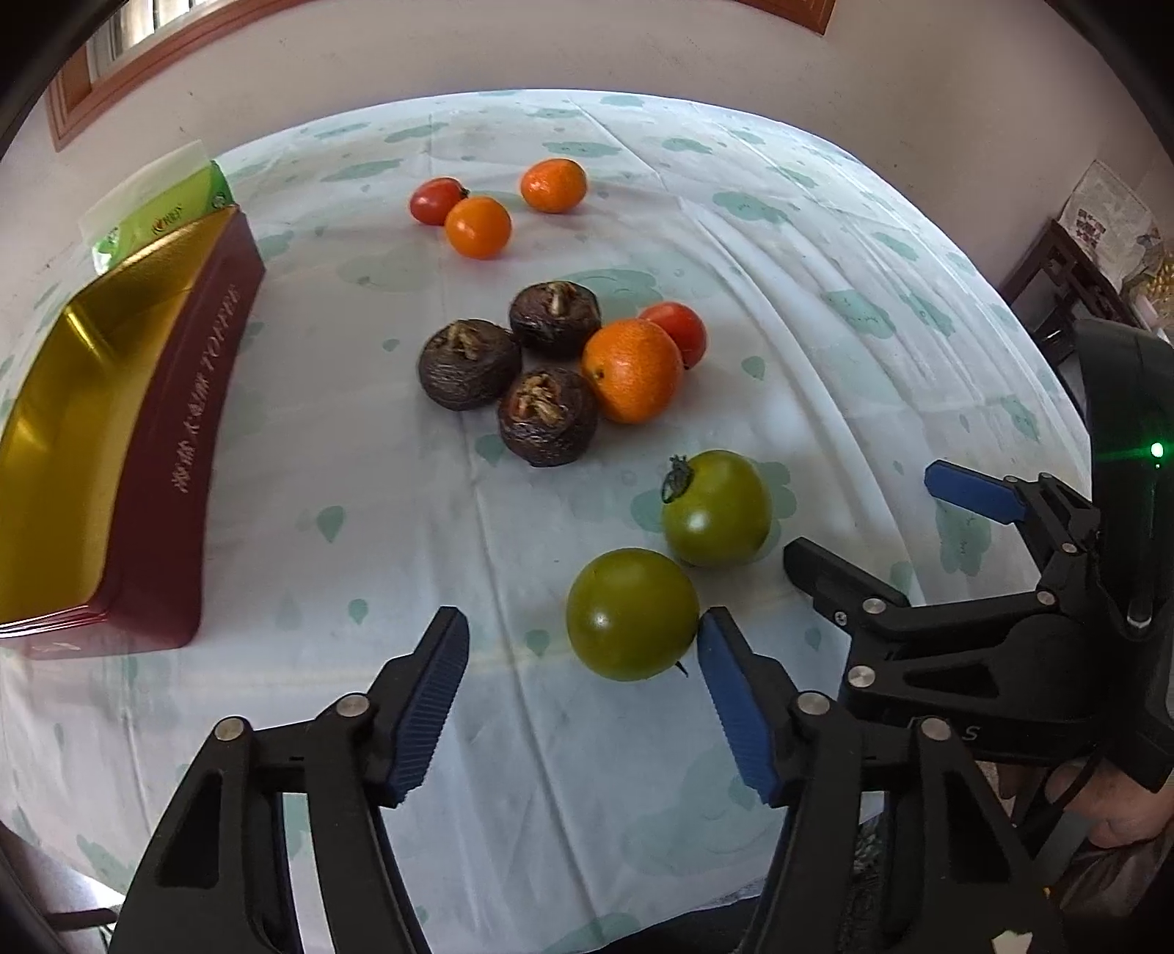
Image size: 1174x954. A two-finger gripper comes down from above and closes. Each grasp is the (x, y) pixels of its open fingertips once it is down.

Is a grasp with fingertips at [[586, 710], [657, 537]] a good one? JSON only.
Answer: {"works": false, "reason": "blocked"}

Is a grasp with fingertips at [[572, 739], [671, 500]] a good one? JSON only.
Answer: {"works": false, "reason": "blocked"}

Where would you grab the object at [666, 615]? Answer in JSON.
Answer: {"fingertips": [[558, 550], [691, 688]]}

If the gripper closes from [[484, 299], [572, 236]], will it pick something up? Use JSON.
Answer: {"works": false, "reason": "misses"}

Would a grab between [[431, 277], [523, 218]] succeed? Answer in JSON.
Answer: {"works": true}

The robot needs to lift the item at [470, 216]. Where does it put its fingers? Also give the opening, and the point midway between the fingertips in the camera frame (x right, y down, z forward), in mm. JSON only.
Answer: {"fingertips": [[426, 249], [531, 239]], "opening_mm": 56, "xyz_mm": [-56, -135, 207]}

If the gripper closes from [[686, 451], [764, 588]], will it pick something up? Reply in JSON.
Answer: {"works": true}

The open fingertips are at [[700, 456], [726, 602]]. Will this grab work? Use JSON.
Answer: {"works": true}

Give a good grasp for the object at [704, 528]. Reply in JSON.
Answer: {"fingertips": [[635, 465], [768, 584]]}

